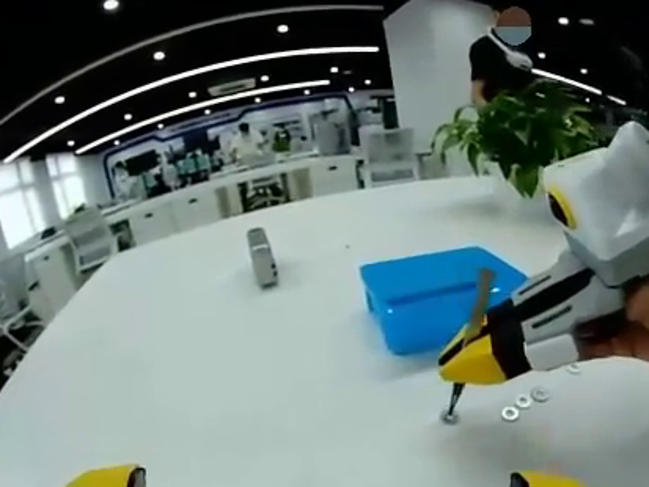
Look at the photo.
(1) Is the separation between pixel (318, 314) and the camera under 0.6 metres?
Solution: yes
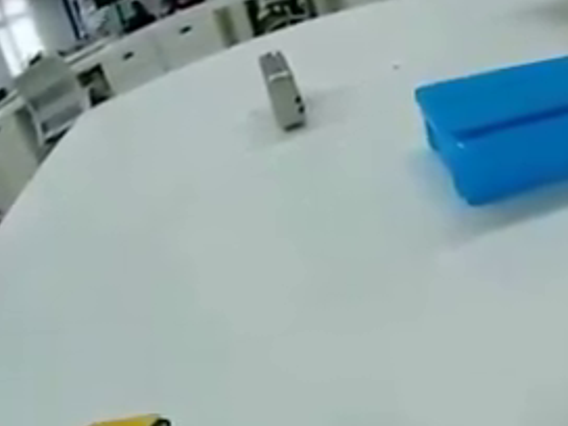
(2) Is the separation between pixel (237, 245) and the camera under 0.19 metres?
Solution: no
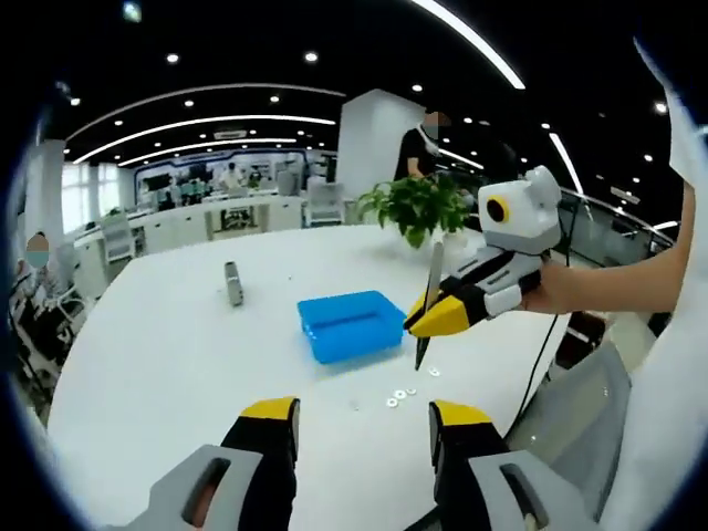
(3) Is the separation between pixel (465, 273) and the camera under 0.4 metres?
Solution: yes
